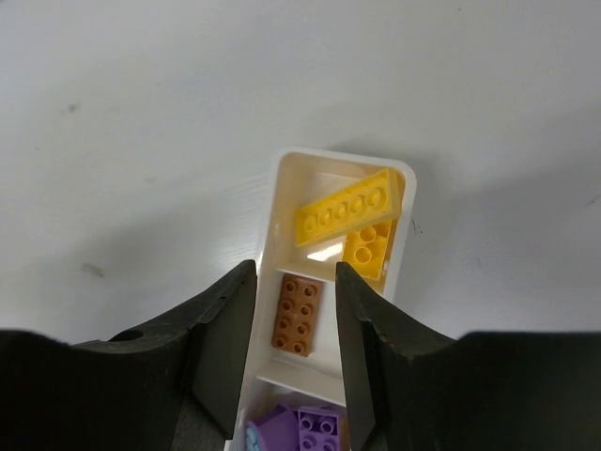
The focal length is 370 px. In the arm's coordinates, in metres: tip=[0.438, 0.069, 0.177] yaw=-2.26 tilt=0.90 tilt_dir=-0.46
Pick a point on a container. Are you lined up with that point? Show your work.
Container: at (307, 174)
Spot straight below the gripper: (353, 247)
Error right in the image ≈ -0.038 m
Error up in the image ≈ 0.058 m
Image right, in the arm's axes = (cos(yaw), sin(yaw)) = (cos(-2.26), sin(-2.26)) = (-0.636, -0.772)
Image up, in the arm's axes = (-sin(yaw), cos(yaw)) = (0.772, -0.636)
Move = error right × image right + error up × image up = -0.038 × (-0.636, -0.772) + 0.058 × (0.772, -0.636) = (0.069, -0.008) m
Goal = tip + move = (0.438, 0.069) + (0.069, -0.008) = (0.507, 0.061) m
Distance to move = √(0.069² + (-0.008)²) = 0.069 m
Lined up (within 0.02 m)? 0.069 ≥ 0.02, so no
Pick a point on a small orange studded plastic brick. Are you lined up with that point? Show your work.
Small orange studded plastic brick: at (301, 291)
Spot straight below the gripper: (353, 247)
Error right in the image ≈ -0.044 m
Error up in the image ≈ -0.038 m
Image right, in the arm's axes = (cos(yaw), sin(yaw)) = (cos(-2.26), sin(-2.26)) = (-0.636, -0.772)
Image up, in the arm's axes = (-sin(yaw), cos(yaw)) = (0.772, -0.636)
Move = error right × image right + error up × image up = -0.044 × (-0.636, -0.772) + (-0.038) × (0.772, -0.636) = (-0.001, 0.058) m
Goal = tip + move = (0.438, 0.069) + (-0.001, 0.058) = (0.437, 0.127) m
Distance to move = √((-0.001)² + 0.058²) = 0.058 m
Lined up (within 0.02 m)? 0.058 ≥ 0.02, so no
